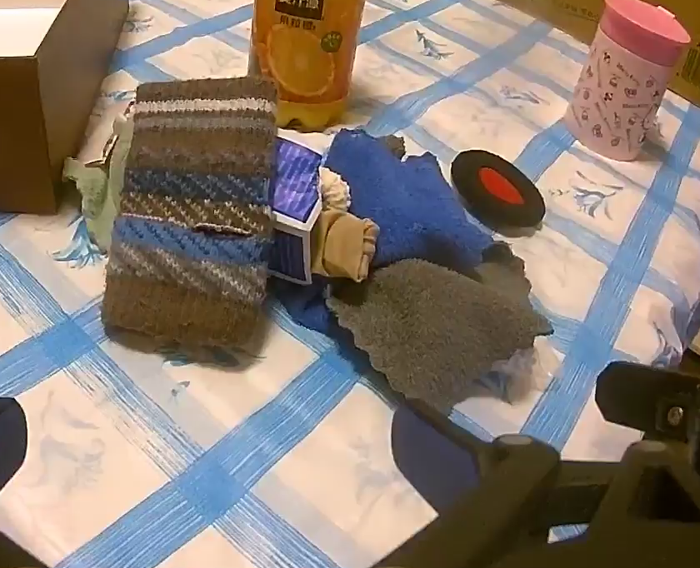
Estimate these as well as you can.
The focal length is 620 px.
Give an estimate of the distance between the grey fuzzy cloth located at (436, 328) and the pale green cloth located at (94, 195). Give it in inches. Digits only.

9

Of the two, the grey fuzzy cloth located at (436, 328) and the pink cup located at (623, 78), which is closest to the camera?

grey fuzzy cloth

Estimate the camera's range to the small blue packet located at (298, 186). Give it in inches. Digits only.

13

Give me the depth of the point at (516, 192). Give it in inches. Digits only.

19

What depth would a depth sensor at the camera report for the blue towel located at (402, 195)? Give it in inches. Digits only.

15

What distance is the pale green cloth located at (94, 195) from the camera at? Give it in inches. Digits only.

14

